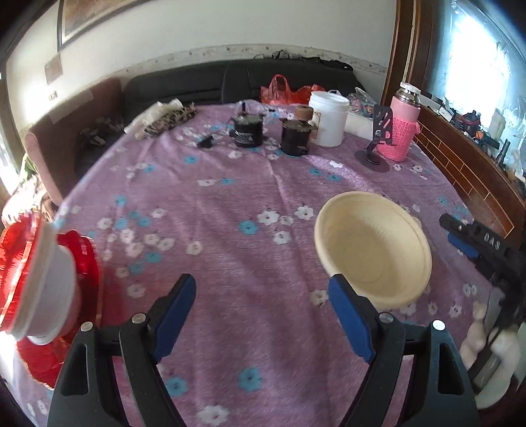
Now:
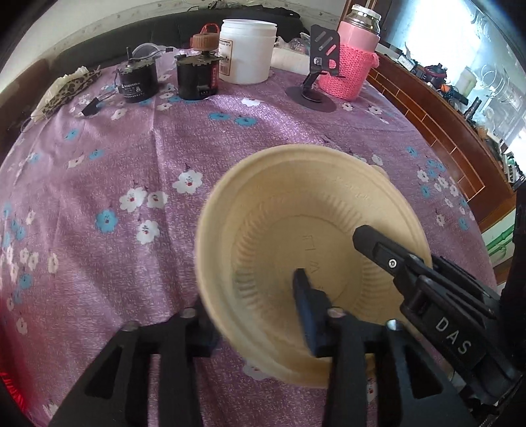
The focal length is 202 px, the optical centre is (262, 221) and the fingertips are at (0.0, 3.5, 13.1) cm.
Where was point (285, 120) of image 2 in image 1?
[359, 180]
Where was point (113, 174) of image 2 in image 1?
[248, 199]
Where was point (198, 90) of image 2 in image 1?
[299, 149]
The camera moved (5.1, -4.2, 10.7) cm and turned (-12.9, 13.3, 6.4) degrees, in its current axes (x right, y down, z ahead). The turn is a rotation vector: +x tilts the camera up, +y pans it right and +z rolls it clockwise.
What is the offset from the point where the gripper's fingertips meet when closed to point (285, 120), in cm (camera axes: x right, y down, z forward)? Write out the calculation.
Same point in image 1: (359, 180)
Lens distortion: too large to triangulate
Depth ~ 19.4 cm
Right of the camera ~ 2.4 cm
Down from the camera ~ -10.6 cm
Offset = (right, down, depth) - fingertips = (2.4, -10.6, 19.4) - (0.0, 3.5, 13.1) = (2.4, -14.1, 6.3) cm
Between the fingers? no
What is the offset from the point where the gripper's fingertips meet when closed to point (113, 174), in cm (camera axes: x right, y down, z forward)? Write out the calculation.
Same point in image 1: (248, 199)
Lens distortion: too large to triangulate
Depth ~ 14.8 cm
Right of the camera ~ -13.9 cm
Down from the camera ~ -4.3 cm
Offset = (right, down, depth) - fingertips = (-13.9, -4.3, 14.8) - (0.0, 3.5, 13.1) = (-13.9, -7.8, 1.7) cm
Between the fingers? no
